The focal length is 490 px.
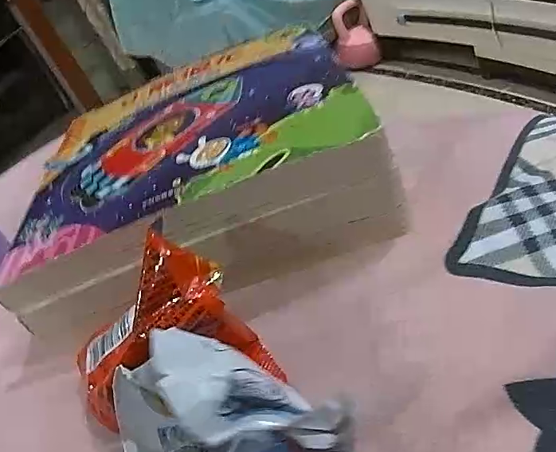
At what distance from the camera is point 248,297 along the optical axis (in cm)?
18.4

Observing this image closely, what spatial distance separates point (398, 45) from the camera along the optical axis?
1644 millimetres

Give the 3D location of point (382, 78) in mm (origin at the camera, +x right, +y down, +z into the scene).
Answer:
(360, -521, 1624)

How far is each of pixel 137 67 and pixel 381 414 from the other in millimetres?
2422

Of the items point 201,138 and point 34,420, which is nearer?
point 34,420

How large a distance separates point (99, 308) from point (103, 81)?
250.3cm

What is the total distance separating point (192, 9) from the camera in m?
1.657

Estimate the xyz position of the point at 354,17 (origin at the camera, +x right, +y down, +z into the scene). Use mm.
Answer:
(285, -771, 1669)

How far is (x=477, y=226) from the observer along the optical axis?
0.558 feet

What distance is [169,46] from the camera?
1895 mm

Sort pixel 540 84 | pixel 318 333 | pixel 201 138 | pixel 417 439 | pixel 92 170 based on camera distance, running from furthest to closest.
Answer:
pixel 540 84 > pixel 92 170 > pixel 201 138 > pixel 318 333 > pixel 417 439

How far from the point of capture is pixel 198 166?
0.646ft

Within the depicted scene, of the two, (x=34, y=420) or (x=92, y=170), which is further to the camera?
(x=92, y=170)

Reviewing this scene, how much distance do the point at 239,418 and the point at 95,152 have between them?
206 mm

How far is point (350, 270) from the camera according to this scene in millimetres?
177

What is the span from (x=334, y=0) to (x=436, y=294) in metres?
1.676

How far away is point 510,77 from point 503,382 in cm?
141.2

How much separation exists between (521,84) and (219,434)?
1.454 m

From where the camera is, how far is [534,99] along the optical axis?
1205 millimetres

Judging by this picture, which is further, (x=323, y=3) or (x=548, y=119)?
(x=323, y=3)

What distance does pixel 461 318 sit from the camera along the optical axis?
0.144m

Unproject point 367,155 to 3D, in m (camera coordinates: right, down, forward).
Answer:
(0.032, -0.026, 0.175)

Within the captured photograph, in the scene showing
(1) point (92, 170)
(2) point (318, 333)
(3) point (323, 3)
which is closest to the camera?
(2) point (318, 333)
